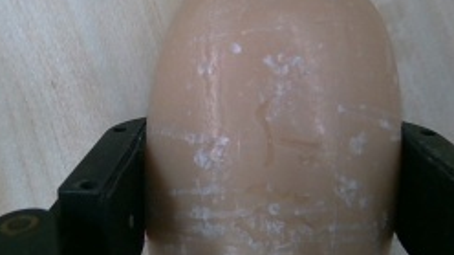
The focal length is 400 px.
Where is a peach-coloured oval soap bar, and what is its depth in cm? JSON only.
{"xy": [275, 121], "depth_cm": 7.0}
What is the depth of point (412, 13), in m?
0.111
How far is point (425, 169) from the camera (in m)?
0.076
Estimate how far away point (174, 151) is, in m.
0.075
